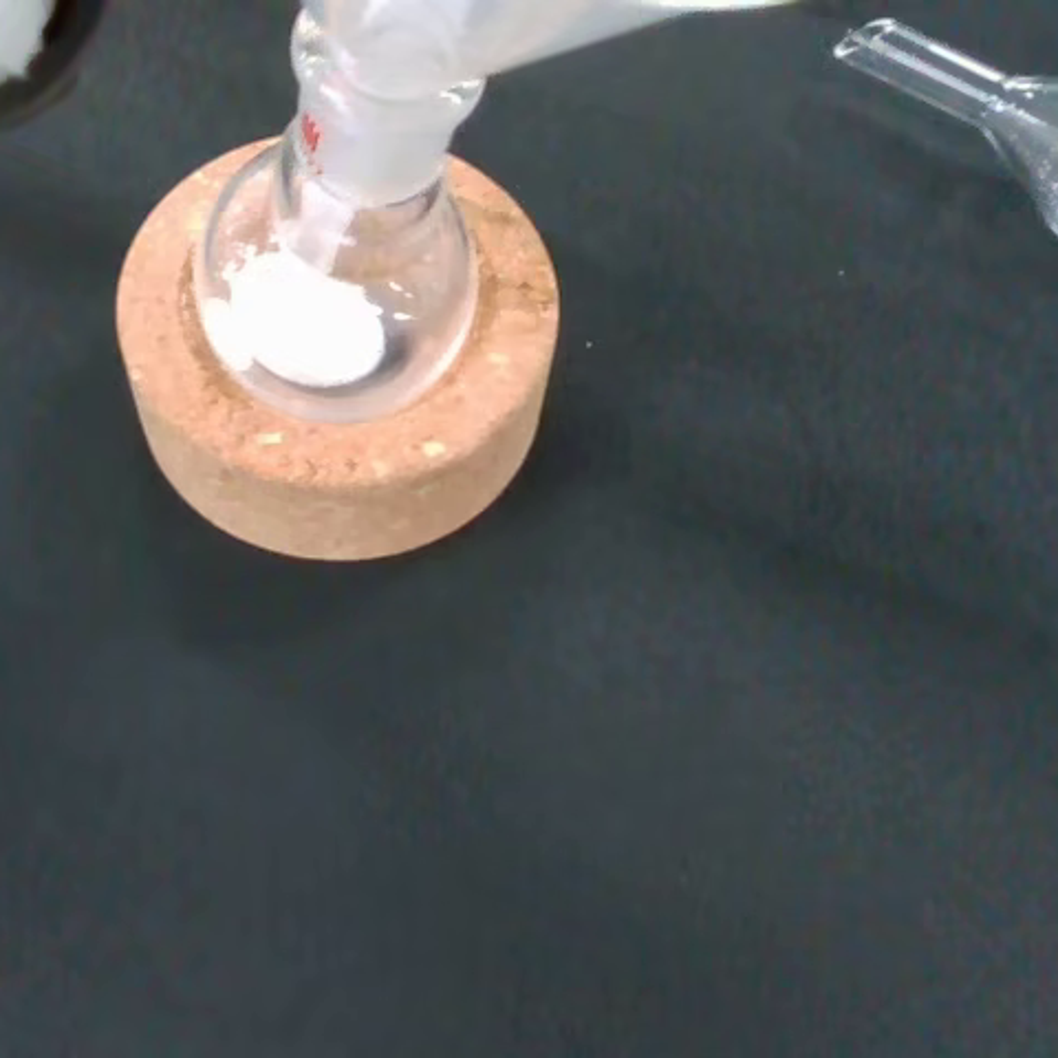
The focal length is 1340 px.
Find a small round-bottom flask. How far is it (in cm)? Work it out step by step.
Position in the image: (338, 263)
Edges: (226, 187), (475, 283)
Size in the image = √((475 - 226)² + (283 - 187)²) = 267 px
Real size ≈ 4.6 cm
Depth = focal length · real size / size in the image = 1340 · 4.6 / 267 = 23.1 cm
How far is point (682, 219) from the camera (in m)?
0.28
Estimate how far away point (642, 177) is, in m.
0.29
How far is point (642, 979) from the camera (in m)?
0.21
